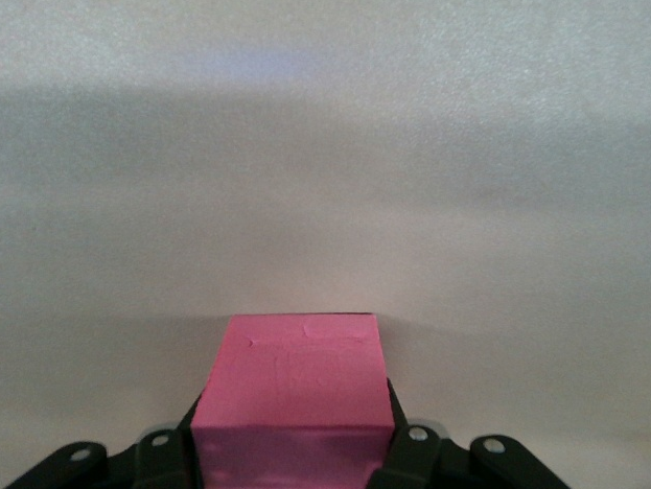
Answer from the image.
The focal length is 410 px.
**Question:** Pixel <241, 269> nearer to the lens than pixel <76, 423>?
**Answer:** yep

**Question:** Pixel <492, 44> nearer to the lens than pixel <481, 273>?
**Answer:** yep

**Question:** Pixel <109, 308> nearer to the lens than pixel <334, 68>?
**Answer:** nope

**Question:** Can you tell how far pixel <439, 295> is from the camera, in m? Round it. Tell me briefly.
**Answer:** 0.17 m from the camera.

